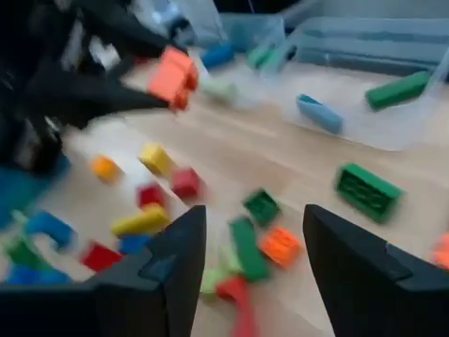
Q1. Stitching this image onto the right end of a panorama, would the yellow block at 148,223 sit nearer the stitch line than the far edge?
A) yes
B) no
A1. A

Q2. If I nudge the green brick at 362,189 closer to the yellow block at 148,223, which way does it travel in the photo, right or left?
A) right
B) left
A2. B

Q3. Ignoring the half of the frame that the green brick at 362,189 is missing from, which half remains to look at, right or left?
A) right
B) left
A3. A

